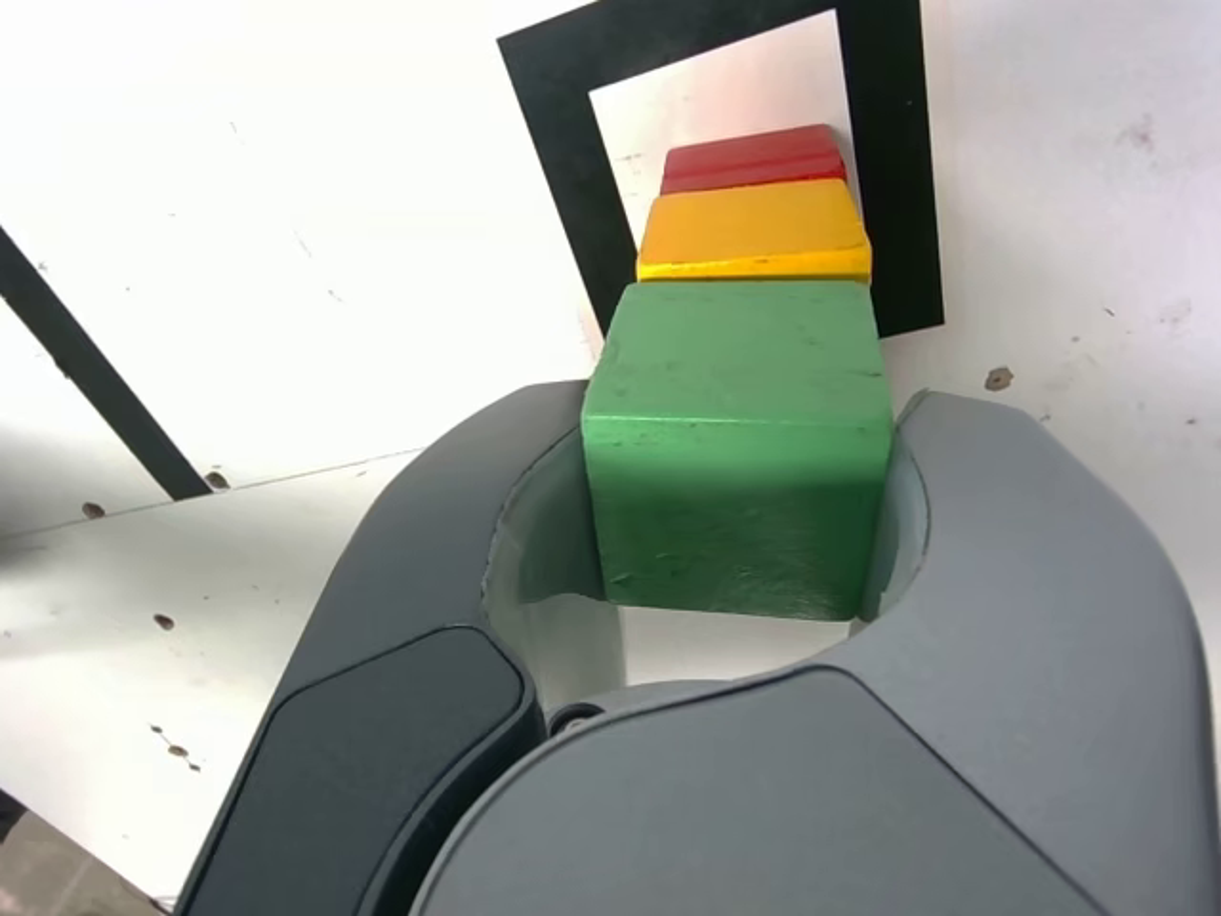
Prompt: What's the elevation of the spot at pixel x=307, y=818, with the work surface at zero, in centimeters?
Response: 17.6

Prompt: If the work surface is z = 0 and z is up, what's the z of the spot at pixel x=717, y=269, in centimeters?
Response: 8.1

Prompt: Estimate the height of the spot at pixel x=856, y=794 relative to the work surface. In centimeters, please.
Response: 17.4

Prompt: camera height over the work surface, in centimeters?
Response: 20.5

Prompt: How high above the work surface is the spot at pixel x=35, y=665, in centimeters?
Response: 0.0

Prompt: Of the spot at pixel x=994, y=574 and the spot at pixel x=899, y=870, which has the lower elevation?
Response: spot at pixel x=994, y=574

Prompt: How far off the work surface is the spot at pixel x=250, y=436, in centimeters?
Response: 0.0

